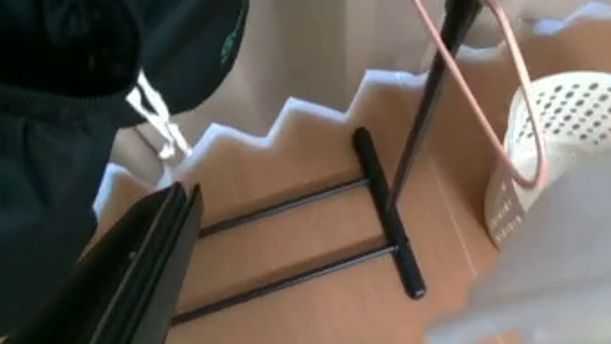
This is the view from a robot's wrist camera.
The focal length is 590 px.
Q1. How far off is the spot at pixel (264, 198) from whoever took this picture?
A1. ~1.34 metres.

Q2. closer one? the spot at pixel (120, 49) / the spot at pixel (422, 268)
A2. The spot at pixel (120, 49).

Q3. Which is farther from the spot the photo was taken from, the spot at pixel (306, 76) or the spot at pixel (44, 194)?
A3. The spot at pixel (306, 76).

